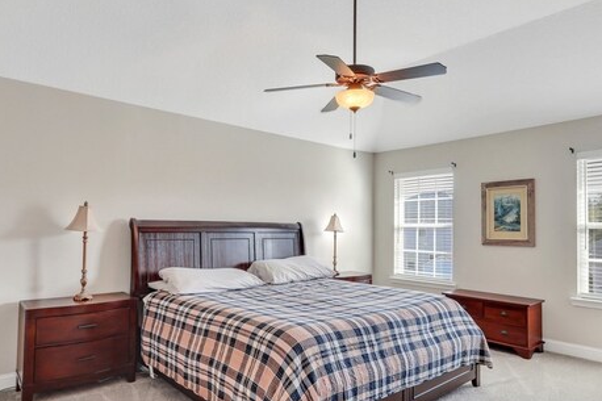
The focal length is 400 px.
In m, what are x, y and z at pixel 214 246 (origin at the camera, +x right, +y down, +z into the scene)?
(-0.94, 0.51, 4.44)

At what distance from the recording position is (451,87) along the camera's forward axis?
4379mm

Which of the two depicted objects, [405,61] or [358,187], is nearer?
[405,61]

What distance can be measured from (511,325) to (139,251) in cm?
385

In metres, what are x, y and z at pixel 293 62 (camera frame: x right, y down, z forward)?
(-0.06, -1.26, 3.84)

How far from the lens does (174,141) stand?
4.34 meters

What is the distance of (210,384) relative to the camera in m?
2.55

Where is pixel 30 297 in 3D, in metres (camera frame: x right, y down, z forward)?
(-2.28, 0.83, 3.42)

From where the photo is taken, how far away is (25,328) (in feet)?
9.74

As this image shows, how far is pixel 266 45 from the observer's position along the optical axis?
141 inches

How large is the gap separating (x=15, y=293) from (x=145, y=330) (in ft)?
3.53

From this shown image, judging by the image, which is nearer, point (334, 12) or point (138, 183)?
point (334, 12)

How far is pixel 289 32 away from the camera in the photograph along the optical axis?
340 centimetres

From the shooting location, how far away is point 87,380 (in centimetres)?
318

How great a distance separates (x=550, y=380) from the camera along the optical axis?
336 centimetres

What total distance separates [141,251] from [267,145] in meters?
2.02

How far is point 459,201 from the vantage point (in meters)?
5.22

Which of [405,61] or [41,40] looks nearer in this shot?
[41,40]

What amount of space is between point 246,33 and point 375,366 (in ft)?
8.94

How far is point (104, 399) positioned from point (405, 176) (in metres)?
4.55

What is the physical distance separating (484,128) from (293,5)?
2941 millimetres

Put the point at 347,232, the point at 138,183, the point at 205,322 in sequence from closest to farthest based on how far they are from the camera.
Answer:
1. the point at 205,322
2. the point at 138,183
3. the point at 347,232

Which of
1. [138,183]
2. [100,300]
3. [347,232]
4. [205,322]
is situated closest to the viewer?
[205,322]
